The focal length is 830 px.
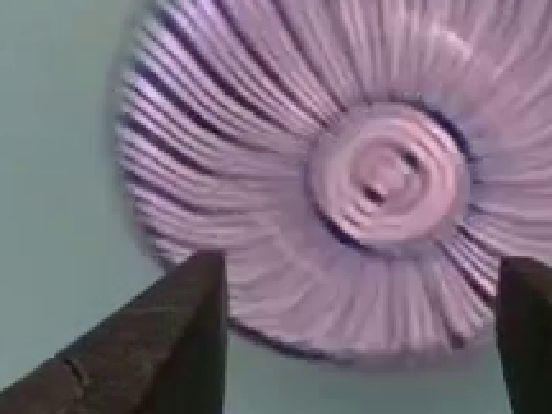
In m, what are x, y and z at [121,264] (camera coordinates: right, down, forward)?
(-0.045, 0.017, 0.247)

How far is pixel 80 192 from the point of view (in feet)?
0.84

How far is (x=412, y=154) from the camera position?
22.8 cm

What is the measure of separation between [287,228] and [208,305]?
0.13 metres

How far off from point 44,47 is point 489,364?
17.2 cm

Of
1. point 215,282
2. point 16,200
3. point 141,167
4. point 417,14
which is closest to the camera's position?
point 215,282

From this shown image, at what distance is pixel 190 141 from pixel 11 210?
0.262 feet

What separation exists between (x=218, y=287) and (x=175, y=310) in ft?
0.04

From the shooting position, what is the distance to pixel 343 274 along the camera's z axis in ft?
0.73

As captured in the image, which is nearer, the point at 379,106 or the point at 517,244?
the point at 517,244

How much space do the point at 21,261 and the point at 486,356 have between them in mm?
138

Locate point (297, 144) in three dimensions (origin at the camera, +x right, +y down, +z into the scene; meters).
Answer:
(0.006, -0.018, 0.234)

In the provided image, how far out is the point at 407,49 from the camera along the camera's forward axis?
228 millimetres

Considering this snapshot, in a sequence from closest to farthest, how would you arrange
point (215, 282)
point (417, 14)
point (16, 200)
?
point (215, 282)
point (417, 14)
point (16, 200)

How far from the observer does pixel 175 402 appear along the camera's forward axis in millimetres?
79

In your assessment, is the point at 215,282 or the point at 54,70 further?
the point at 54,70

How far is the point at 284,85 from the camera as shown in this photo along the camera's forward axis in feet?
0.77

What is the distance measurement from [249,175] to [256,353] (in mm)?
49

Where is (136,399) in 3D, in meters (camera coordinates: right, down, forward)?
(-0.011, 0.016, 0.069)

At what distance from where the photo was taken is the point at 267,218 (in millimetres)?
224

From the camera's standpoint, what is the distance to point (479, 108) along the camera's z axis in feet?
0.72

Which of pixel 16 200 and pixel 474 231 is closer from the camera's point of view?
pixel 474 231

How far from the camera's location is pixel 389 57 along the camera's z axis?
0.760 ft
